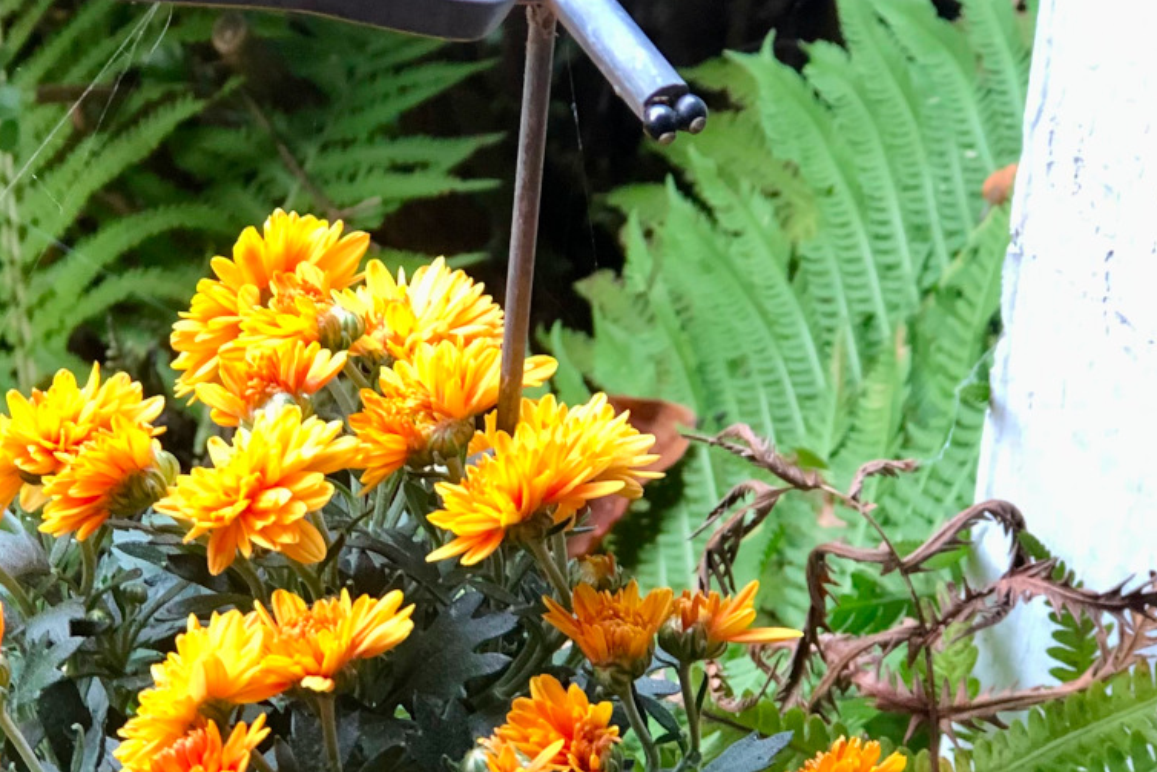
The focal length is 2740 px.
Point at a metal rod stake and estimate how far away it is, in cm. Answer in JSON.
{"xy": [525, 207], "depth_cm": 69.6}
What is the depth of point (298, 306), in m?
0.731
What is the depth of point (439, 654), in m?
0.702
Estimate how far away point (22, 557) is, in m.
0.751
